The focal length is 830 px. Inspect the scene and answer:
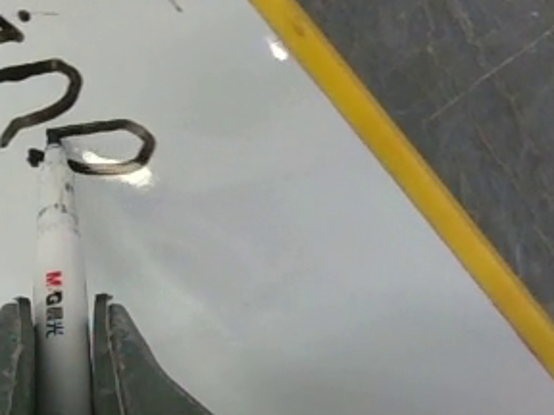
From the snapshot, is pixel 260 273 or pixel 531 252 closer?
pixel 260 273

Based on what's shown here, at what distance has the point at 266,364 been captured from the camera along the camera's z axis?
193mm

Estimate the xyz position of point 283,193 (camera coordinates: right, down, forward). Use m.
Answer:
(0.000, -0.003, 0.175)

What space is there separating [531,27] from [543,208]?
0.070m

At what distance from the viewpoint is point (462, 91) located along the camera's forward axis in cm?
34.6

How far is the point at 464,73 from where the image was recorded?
13.62 inches

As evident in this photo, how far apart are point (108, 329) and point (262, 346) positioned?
7.4 centimetres

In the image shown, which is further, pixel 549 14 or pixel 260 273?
pixel 549 14

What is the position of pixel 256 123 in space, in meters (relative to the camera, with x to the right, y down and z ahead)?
(-0.005, -0.017, 0.170)

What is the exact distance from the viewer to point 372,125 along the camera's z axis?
0.542 feet

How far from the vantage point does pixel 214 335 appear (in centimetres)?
19.4

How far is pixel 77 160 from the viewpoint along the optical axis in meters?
0.185

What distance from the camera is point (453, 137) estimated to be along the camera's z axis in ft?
1.131

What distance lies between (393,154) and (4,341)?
8.5 centimetres

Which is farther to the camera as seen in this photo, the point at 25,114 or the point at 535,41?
the point at 535,41

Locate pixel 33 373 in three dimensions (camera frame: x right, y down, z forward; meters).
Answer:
(-0.034, 0.024, 0.114)

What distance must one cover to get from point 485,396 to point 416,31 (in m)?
0.191

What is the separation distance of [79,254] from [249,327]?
0.050 m

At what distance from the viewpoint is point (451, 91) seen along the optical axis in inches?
13.56

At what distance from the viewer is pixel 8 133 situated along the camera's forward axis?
0.187m

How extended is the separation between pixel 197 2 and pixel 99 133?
0.123 feet
